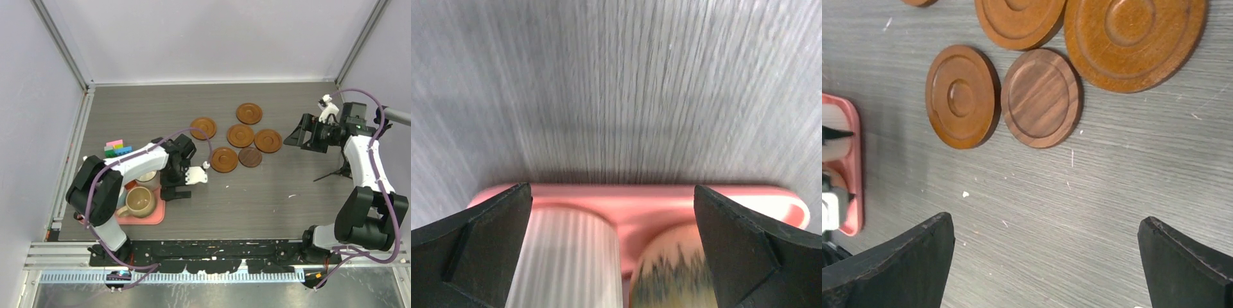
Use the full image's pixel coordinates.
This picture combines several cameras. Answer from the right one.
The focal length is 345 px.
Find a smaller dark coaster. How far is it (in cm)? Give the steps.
Position in the image: (1041, 97)
Opposite edges: (1042, 48), (1042, 148)
Span in the image = 148 - 48 = 100 px
Actual span ≈ 8.9 cm
Depth = focal length * actual span / span in the image = 345 * 8.9 / 100 = 30.7 cm
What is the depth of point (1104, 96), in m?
0.286
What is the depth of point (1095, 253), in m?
0.316
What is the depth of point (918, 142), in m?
0.437
